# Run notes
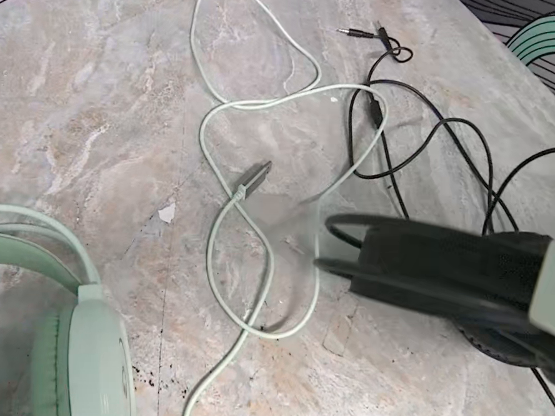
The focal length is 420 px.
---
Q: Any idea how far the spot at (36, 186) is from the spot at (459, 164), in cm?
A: 45.7
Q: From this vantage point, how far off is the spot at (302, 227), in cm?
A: 41.6
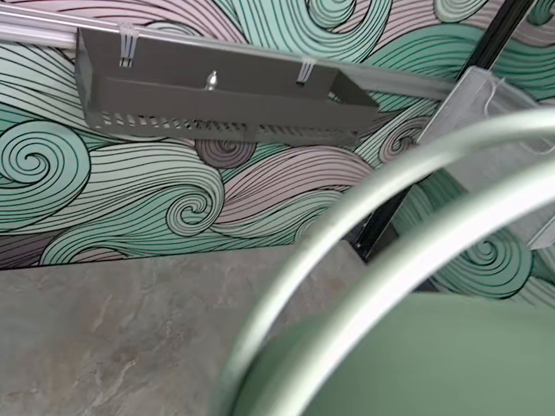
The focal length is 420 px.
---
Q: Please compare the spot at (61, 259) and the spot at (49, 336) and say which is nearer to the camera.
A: spot at (49, 336)
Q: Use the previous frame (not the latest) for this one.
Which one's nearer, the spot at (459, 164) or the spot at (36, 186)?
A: spot at (36, 186)
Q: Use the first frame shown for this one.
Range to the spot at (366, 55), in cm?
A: 57.6
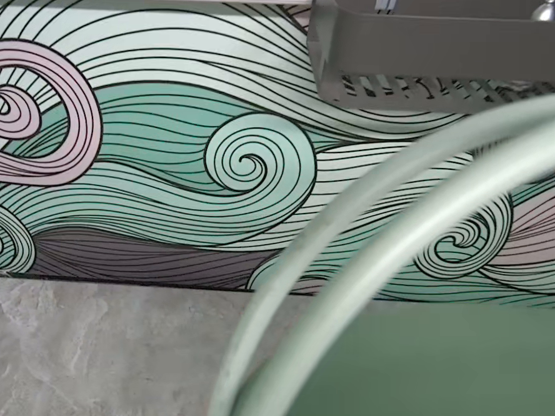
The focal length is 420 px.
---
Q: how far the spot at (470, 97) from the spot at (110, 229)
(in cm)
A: 45.7
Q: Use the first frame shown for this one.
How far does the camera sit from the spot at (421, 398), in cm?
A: 37.0
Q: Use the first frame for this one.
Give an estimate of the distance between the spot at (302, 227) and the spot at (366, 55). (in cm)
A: 27.3
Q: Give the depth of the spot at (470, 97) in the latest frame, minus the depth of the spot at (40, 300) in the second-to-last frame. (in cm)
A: -29.7
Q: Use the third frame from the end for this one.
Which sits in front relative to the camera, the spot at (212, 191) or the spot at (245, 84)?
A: spot at (212, 191)
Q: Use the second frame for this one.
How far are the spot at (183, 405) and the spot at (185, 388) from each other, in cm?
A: 2.4
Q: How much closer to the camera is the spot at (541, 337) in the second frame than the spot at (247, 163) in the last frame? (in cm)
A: 44.9
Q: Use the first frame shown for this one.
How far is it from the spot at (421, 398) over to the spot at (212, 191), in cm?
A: 24.7
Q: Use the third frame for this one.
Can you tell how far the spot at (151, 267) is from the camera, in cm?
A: 61.1
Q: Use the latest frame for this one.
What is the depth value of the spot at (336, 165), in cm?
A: 53.9
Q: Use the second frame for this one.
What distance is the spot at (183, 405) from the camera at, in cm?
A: 59.6
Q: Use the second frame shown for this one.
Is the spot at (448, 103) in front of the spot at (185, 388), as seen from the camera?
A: No
